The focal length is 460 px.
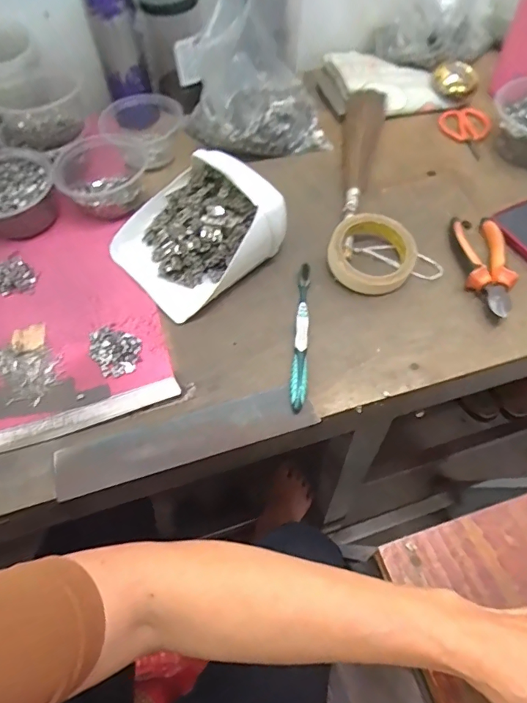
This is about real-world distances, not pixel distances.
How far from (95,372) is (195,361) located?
0.10 meters

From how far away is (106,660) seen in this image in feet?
0.90

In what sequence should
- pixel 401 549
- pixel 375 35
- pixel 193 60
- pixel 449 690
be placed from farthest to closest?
pixel 375 35 → pixel 193 60 → pixel 401 549 → pixel 449 690

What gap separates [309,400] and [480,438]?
0.70m

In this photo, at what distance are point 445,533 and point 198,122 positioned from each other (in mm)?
605

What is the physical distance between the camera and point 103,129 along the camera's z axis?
0.67 m

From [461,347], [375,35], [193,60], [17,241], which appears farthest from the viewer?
[375,35]

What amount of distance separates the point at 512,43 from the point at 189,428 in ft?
2.32

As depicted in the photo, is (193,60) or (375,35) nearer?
(193,60)

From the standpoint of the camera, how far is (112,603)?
27.0cm

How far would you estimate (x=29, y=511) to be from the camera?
42.1 cm

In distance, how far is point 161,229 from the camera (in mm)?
554

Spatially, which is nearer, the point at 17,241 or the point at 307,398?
the point at 307,398

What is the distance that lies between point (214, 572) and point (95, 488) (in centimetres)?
16.9

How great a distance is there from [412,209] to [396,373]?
24.5 cm

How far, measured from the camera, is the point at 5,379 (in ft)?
1.54

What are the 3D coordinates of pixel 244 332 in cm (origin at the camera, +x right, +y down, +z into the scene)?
(-2.0, -2.0, 50.8)

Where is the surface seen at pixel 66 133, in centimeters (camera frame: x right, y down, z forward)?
(-26.2, -29.0, 61.7)

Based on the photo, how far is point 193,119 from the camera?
0.66 metres

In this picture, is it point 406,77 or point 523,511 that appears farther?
point 406,77

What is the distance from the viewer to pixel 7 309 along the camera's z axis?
52.6cm

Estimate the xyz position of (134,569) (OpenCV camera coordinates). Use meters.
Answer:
(-0.082, 0.138, 0.293)

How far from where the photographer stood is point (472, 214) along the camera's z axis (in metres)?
0.59
